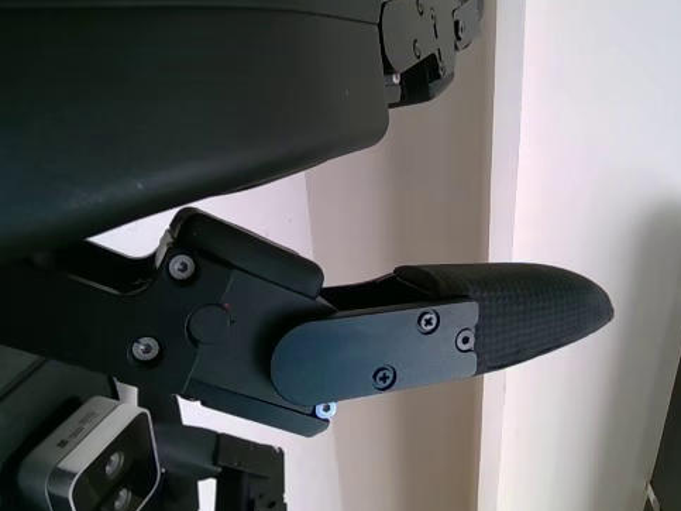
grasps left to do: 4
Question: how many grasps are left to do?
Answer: 4 grasps

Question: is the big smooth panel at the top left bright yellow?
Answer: no, that panel is black or very dark grey.

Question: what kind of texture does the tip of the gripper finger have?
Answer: a fine checkered grid texture

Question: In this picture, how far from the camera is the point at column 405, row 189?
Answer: Roughly 66.5 centimetres

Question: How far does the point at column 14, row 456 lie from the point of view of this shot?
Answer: Roughly 16.2 centimetres

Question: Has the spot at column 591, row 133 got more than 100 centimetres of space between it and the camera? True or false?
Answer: False

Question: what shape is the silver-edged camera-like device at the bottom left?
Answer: it's a boxy shape with rounded corners.

